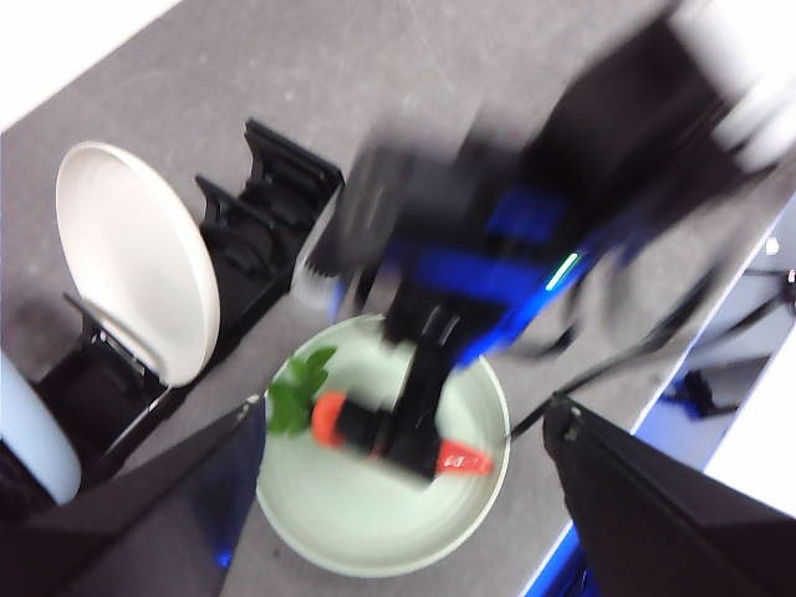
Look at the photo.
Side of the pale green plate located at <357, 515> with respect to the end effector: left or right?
Left

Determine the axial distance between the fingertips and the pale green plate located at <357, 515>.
Roughly 22.5 cm

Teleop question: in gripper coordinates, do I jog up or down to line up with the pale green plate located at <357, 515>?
Down

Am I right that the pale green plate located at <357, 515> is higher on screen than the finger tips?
No

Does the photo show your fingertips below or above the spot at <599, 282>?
Below

